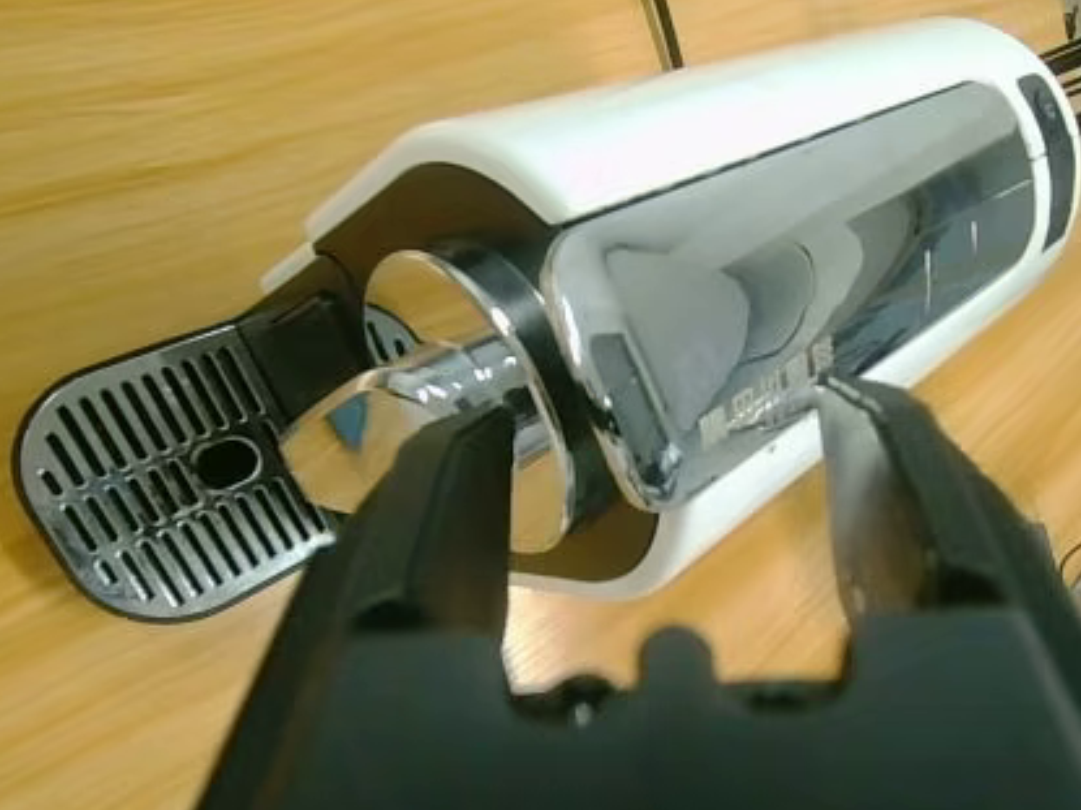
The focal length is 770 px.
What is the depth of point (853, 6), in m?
0.546
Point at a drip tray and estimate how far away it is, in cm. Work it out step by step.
Pixel: (162, 493)
Edges: (106, 365), (224, 606)
Apparent size = √((224 − 106)² + (606 − 365)²) = 268 px
Physical size ≈ 8.3 cm
Distance from the camera = focal length × physical size / apparent size = 770 × 8.3 / 268 = 23.8 cm
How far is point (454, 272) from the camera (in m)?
0.139
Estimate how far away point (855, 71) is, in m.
0.185
